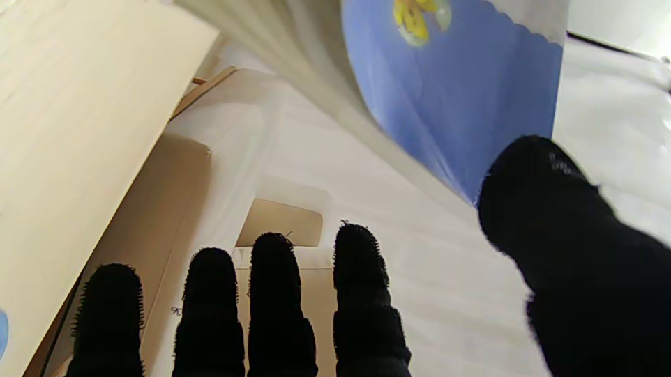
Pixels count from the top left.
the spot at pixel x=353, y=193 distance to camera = 65 centimetres
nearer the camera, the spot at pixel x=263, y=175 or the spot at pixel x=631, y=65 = The spot at pixel x=263, y=175
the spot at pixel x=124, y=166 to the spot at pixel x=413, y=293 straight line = 44 centimetres
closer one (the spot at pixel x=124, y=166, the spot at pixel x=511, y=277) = The spot at pixel x=124, y=166
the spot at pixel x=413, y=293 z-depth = 57 centimetres
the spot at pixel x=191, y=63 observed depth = 58 centimetres
